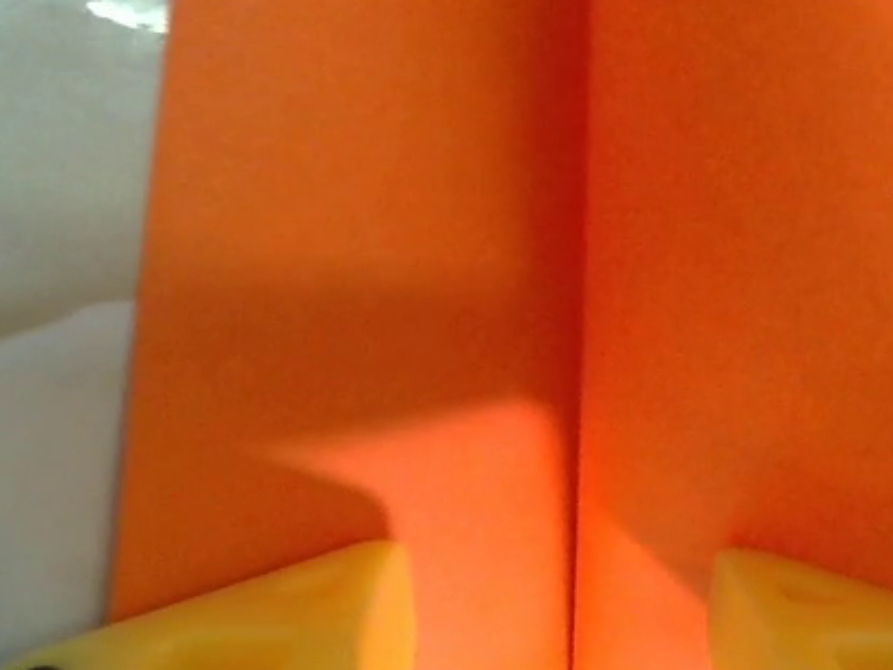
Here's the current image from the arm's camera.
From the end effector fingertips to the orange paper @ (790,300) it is 4.0 cm.
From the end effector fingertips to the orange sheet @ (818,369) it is 3.7 cm.
